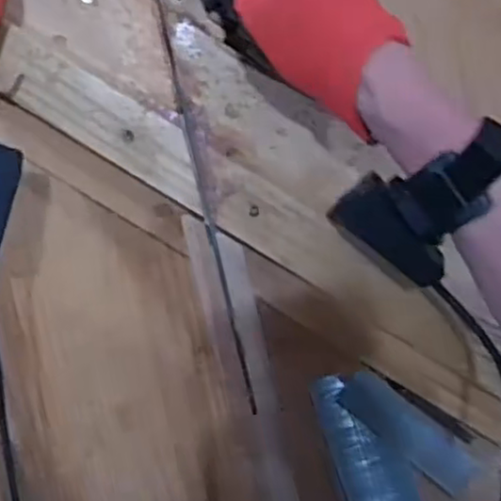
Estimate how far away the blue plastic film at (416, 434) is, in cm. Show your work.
Opposite edges: (345, 377), (470, 481)
Physical size ≈ 11.4 cm
Size in the image = √((470 - 345)² + (481 - 377)²) = 163 px
Focal length ≈ 680 px
Distance from the camera = focal length × physical size / size in the image = 680 × 11.4 / 163 = 47.6 cm
